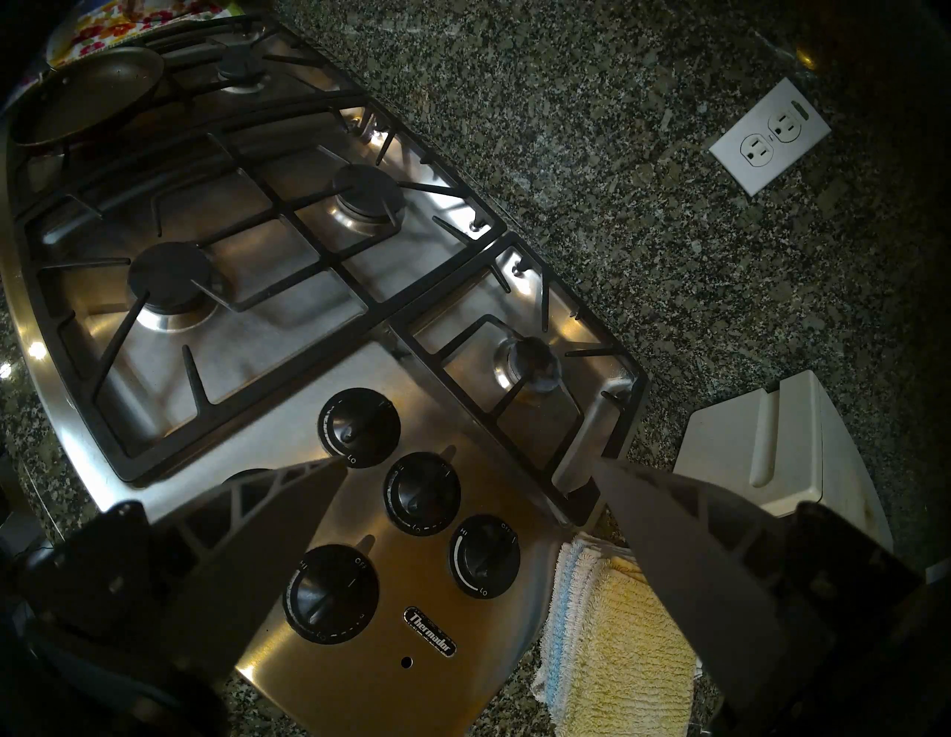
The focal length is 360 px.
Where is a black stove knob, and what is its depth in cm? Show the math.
Position in the image: (483, 546)
Endpoints: (484, 514), (484, 598)
Span in pixels = 598 - 514 = 84 px
True span ~ 6.8 cm
Distance = focal length * true span / span in pixels = 360 * 6.8 / 84 = 29.1 cm
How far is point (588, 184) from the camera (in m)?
0.438
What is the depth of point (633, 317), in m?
0.504
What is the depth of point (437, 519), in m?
0.290
